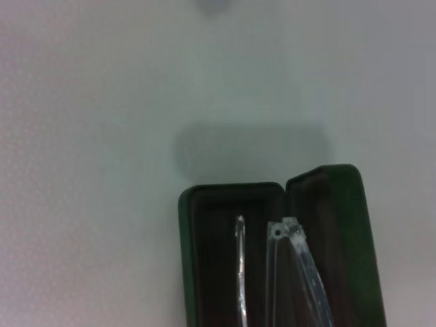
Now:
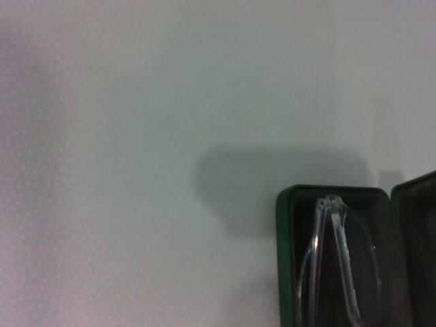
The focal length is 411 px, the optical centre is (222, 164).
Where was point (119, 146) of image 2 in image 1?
[6, 167]
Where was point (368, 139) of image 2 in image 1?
[269, 134]
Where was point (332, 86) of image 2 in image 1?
[230, 85]
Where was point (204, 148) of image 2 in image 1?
[99, 160]
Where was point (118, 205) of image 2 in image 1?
[9, 227]
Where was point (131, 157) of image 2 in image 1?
[19, 177]
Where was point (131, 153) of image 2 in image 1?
[20, 173]
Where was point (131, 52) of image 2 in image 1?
[14, 69]
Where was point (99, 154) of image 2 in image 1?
out of view
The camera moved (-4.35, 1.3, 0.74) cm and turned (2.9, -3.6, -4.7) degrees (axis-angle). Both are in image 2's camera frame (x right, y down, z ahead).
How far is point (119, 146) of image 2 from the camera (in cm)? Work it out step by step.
Same point in image 1: (6, 167)
Lens distortion: small
With the camera's turn undone = (6, 167) rotated by (-2.9, 3.6, 4.7) degrees = (37, 171)
Shift in x = 37 - 119 = -82 px
Pixels from centre = 37 - 222 = -185 px
Depth = (focal length * move right - pixels from centre * move ahead) / shift = (411 * (-4.35) - (-185) * 0.74) / (-82) = (-1787.85 - (-136.9)) / (-82) = -1650.95 / (-82) = 20.1 cm
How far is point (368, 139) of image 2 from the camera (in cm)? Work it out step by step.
Same point in image 1: (269, 134)
Lens distortion: small
With the camera's turn undone = (269, 134) rotated by (-2.9, 3.6, 4.7) degrees = (297, 160)
Shift in x = 297 - 368 = -71 px
Pixels from centre = 297 - 222 = 75 px
Depth = (focal length * move right - pixels from centre * move ahead) / shift = (411 * (-4.35) - 75 * 0.74) / (-71) = (-1787.85 - 55.5) / (-71) = -1843.35 / (-71) = 26.0 cm
